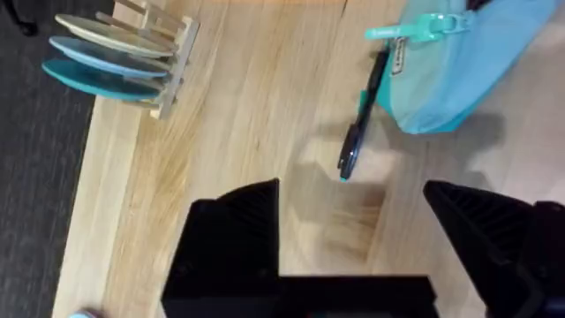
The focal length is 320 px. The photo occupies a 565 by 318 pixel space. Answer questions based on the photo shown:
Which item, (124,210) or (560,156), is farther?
(124,210)

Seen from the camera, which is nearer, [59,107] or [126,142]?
[126,142]

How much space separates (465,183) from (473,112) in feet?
0.211

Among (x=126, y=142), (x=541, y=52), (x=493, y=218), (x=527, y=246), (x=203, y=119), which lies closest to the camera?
(x=527, y=246)

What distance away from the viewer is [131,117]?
43.1cm

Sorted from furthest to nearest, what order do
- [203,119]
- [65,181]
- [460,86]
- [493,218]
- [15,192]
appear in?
[15,192] → [65,181] → [203,119] → [460,86] → [493,218]

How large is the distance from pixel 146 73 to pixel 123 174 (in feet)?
0.540

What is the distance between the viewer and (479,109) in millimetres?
288

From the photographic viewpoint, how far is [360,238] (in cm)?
32.5

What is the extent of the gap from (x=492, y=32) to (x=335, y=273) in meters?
0.251

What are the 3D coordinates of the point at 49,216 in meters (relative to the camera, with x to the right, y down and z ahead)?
(-1.261, 0.299, 1.762)

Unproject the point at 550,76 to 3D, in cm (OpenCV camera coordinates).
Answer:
(22.7, -7.2, 27.0)

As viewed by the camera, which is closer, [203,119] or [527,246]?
[527,246]

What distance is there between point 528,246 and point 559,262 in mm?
11

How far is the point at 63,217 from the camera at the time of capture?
1.724 meters

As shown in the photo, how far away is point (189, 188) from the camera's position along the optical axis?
0.399 m

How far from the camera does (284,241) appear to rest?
35.4 centimetres

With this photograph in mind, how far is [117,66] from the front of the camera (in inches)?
12.32

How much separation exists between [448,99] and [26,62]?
2289 mm

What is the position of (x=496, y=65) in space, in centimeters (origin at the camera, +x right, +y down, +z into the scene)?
(16.8, -7.5, 24.9)

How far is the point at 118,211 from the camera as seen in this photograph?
43.9 cm

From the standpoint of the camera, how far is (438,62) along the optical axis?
222 millimetres

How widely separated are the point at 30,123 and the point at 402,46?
7.128 feet
